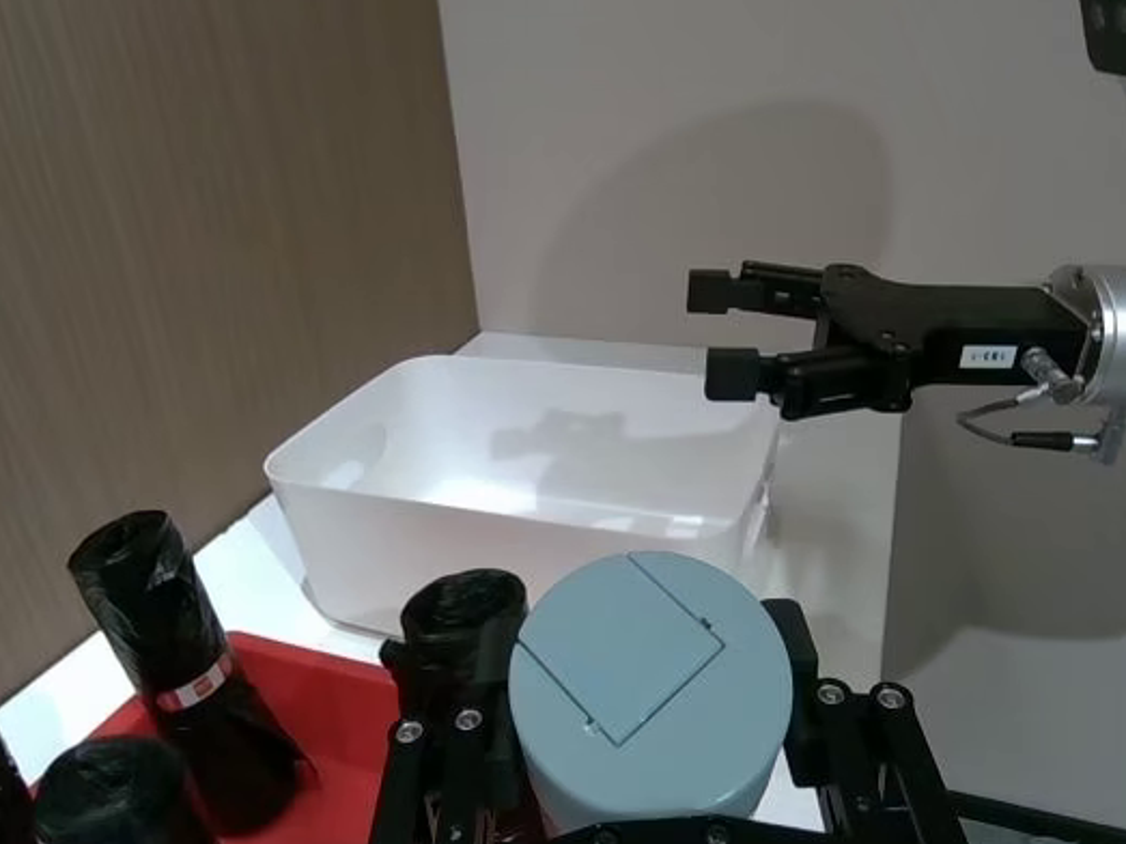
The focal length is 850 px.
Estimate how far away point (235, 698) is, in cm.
38.7
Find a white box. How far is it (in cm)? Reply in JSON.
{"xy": [459, 463], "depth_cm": 68.2}
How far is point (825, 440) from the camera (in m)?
0.746
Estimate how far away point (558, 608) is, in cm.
16.2
